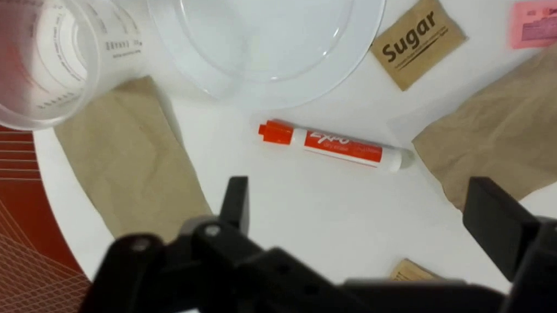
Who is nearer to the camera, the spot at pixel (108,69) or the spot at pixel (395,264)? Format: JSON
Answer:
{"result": "spot at pixel (108,69)"}
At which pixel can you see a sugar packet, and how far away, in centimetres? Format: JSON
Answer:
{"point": [418, 39], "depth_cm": 31.1}
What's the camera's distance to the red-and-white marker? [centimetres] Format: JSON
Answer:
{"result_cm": 34.0}
